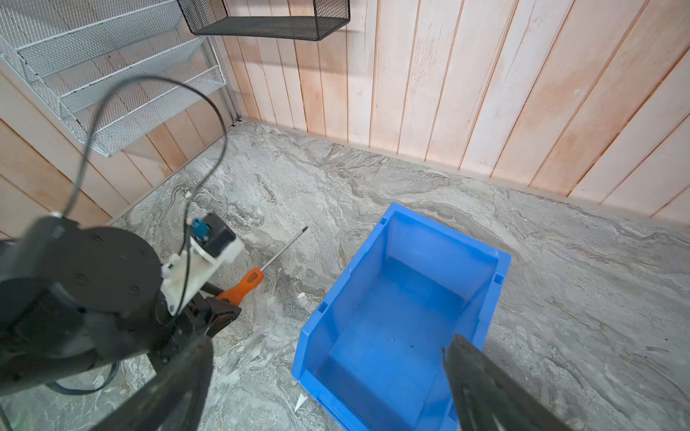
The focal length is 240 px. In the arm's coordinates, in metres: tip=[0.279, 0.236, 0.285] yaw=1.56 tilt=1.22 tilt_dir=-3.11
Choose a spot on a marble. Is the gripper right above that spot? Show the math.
Marble: at (588, 337)
Going straight down, the gripper lands at: (353, 411)
Gap right in the picture ≈ 0.308 m
Gap up in the picture ≈ 0.069 m
Picture right, in the arm's axes = (cos(yaw), sin(yaw)) = (cos(1.56), sin(1.56)) = (0.011, 1.000)
Picture up, in the arm's axes = (-sin(yaw), cos(yaw)) = (-1.000, 0.011)
Move = gap right × picture right + gap up × picture up = 0.308 × (0.011, 1.000) + 0.069 × (-1.000, 0.011) = (-0.066, 0.309) m
New position = tip + move = (0.279, 0.236) + (-0.066, 0.309) = (0.213, 0.545) m
Length of the move = √((-0.066)² + 0.309²) = 0.316 m
Lined up (within 0.02 m)? 0.316 ≥ 0.02, so no
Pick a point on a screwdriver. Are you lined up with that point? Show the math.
Screwdriver: at (233, 295)
Going straight down, the gripper lands at: (353, 411)
Gap right in the picture ≈ -0.155 m
Gap up in the picture ≈ 0.120 m
Picture right, in the arm's axes = (cos(yaw), sin(yaw)) = (cos(1.56), sin(1.56)) = (0.011, 1.000)
Picture up, in the arm's axes = (-sin(yaw), cos(yaw)) = (-1.000, 0.011)
Move = gap right × picture right + gap up × picture up = -0.155 × (0.011, 1.000) + 0.120 × (-1.000, 0.011) = (-0.122, -0.154) m
New position = tip + move = (0.279, 0.236) + (-0.122, -0.154) = (0.157, 0.082) m
Length of the move = √((-0.122)² + (-0.154)²) = 0.196 m
Lined up (within 0.02 m)? 0.196 ≥ 0.02, so no
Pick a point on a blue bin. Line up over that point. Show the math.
Blue bin: at (415, 291)
Going straight down, the gripper lands at: (353, 411)
Gap right in the picture ≈ 0.104 m
Gap up in the picture ≈ 0.138 m
Picture right, in the arm's axes = (cos(yaw), sin(yaw)) = (cos(1.56), sin(1.56)) = (0.011, 1.000)
Picture up, in the arm's axes = (-sin(yaw), cos(yaw)) = (-1.000, 0.011)
Move = gap right × picture right + gap up × picture up = 0.104 × (0.011, 1.000) + 0.138 × (-1.000, 0.011) = (-0.137, 0.106) m
New position = tip + move = (0.279, 0.236) + (-0.137, 0.106) = (0.142, 0.342) m
Length of the move = √((-0.137)² + 0.106²) = 0.173 m
Lined up before moving (within 0.02 m)? 0.173 ≥ 0.02, so no
